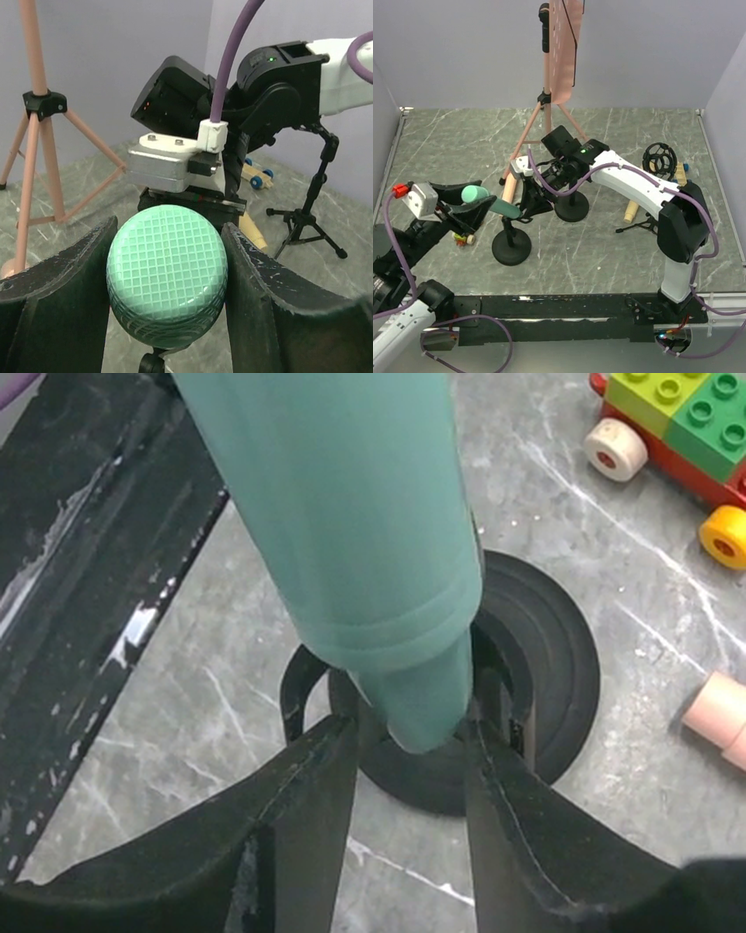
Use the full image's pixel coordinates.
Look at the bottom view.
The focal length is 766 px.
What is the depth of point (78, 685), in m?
0.348
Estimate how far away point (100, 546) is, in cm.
36.4
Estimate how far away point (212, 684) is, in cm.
34.4
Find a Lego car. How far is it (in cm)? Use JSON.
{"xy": [713, 446], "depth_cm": 30.0}
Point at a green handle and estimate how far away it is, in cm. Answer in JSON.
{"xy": [314, 437], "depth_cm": 9.8}
